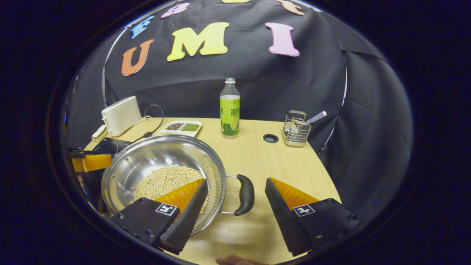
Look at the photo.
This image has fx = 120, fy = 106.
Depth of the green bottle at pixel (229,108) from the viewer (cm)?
33.4 cm
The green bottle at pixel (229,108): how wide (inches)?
2.4 in
